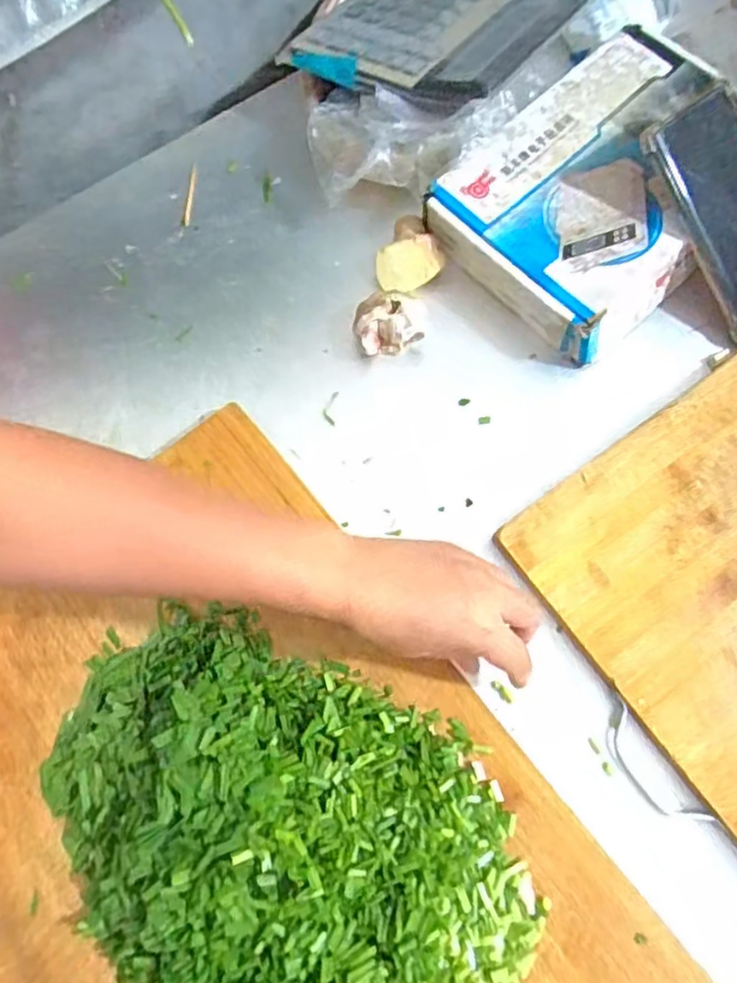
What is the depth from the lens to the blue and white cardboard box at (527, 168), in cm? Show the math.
Edge pixels: (447, 253), (683, 59)
True span across the line of sight ≈ 23.6 cm
Span in pixels = √((683 - 447)² + (253 - 59)²) = 306 px
Focal length ≈ 670 px
Distance = focal length · true span / span in pixels = 670 · 23.6 / 306 = 51.7 cm
